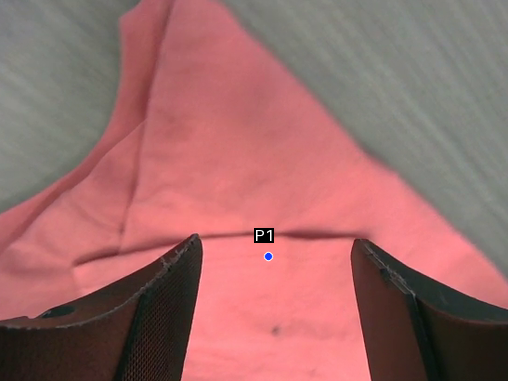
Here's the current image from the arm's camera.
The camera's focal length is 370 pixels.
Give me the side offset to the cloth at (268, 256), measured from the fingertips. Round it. 0.01 m to the left
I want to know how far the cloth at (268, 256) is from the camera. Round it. ~0.24 m
